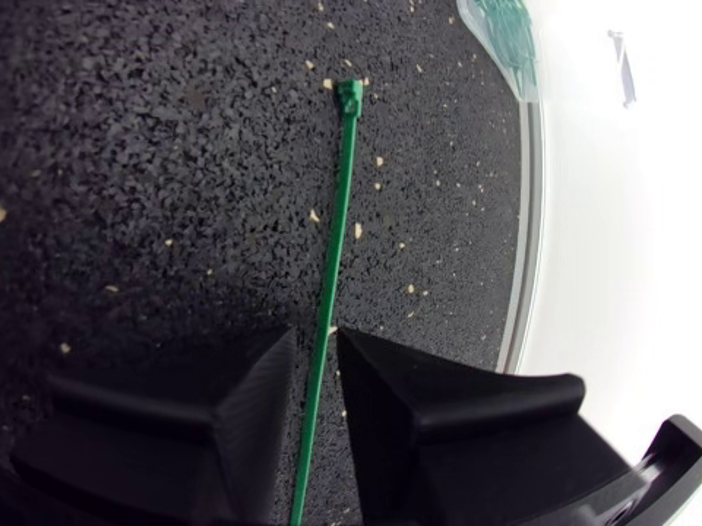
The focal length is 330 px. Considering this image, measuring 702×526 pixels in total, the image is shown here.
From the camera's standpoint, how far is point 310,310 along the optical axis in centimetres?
12.0

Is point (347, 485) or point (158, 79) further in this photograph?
point (347, 485)

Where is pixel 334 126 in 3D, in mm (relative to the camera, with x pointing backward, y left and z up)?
(-115, 6, 50)

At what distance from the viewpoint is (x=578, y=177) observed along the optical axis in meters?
0.44

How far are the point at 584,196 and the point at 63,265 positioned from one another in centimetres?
60.1

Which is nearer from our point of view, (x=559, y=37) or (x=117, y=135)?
(x=117, y=135)

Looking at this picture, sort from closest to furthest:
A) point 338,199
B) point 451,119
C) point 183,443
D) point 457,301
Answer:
1. point 183,443
2. point 338,199
3. point 451,119
4. point 457,301

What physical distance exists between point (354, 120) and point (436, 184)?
84 mm

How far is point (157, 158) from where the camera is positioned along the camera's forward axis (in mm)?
69

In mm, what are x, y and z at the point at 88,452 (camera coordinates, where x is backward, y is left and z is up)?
(-29, 34, -26)

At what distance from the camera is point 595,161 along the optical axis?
418 millimetres

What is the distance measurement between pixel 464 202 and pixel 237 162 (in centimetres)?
18.2

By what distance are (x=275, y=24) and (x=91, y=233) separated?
86mm

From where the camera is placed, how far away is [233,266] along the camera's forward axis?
0.09 meters

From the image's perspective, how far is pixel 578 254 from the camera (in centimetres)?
45.7

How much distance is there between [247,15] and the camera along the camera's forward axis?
0.257 feet

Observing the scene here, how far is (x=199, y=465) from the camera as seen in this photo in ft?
0.11
